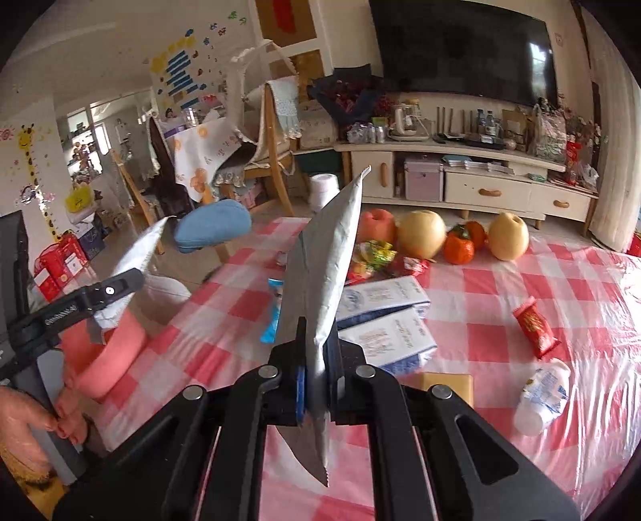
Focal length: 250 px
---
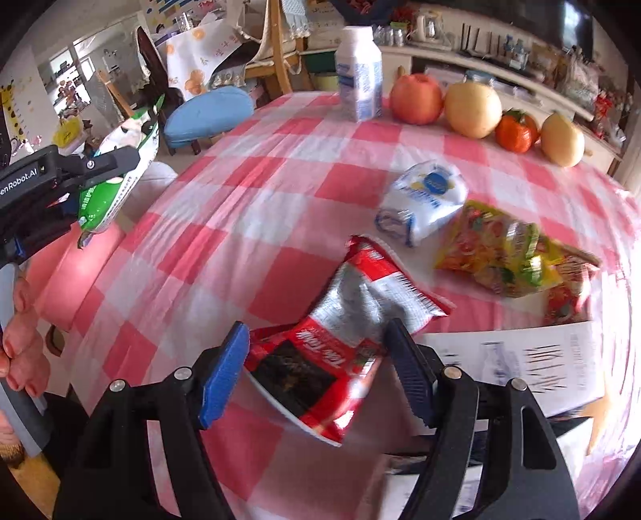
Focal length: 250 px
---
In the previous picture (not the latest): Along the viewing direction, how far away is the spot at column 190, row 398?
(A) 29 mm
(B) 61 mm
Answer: B
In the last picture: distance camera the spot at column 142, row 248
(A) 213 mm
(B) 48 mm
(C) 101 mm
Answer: A
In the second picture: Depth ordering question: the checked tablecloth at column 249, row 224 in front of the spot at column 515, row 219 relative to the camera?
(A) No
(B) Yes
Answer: A
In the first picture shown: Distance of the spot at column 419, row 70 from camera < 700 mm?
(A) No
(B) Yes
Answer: A
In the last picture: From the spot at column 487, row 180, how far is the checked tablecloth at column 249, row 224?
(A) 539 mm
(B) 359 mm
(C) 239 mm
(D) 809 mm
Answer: C
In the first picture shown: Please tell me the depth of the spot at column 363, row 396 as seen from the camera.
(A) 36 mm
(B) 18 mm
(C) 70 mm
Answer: C
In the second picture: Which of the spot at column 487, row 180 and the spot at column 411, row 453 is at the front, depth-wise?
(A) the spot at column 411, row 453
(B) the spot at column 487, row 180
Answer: A
